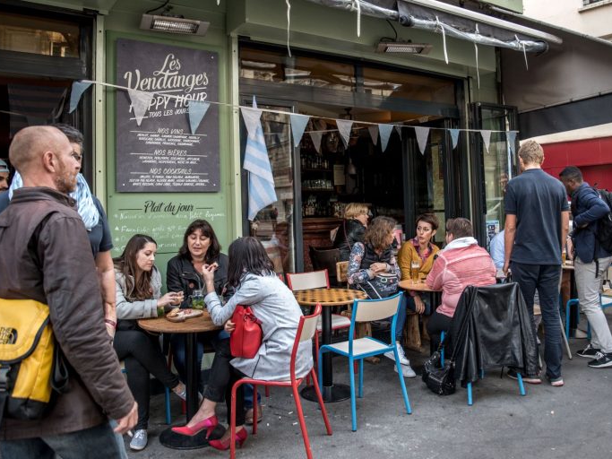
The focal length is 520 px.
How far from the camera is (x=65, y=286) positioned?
156 centimetres

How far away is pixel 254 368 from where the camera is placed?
3.22m

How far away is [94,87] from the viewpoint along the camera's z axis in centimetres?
445

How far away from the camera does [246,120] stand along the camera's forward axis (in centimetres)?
510

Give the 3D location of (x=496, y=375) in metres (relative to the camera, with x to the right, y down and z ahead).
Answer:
(1.76, 1.34, 4.80)

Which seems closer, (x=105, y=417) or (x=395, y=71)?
(x=105, y=417)

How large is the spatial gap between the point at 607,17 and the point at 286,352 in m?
16.8

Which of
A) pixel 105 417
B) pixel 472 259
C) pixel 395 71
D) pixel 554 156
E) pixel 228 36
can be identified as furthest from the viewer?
pixel 554 156

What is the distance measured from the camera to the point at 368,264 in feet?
17.0

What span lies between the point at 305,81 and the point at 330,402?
11.4 feet

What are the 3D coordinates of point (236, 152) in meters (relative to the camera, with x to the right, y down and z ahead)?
(-0.70, -0.76, 5.12)

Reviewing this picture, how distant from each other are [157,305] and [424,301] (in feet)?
10.1

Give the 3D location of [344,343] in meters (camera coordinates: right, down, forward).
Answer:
(0.30, 0.89, 4.04)

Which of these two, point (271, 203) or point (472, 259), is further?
point (271, 203)

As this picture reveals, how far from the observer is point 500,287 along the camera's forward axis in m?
4.12

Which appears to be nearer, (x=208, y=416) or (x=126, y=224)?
(x=208, y=416)

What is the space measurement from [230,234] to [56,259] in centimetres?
357

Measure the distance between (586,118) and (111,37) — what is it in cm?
593

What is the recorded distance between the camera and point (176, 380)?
379cm

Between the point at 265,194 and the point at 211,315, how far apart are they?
6.80 ft

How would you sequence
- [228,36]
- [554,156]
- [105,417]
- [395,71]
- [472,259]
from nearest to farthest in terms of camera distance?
[105,417] → [472,259] → [228,36] → [395,71] → [554,156]

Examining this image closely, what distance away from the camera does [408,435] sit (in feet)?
11.7

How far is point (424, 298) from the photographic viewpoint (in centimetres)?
571
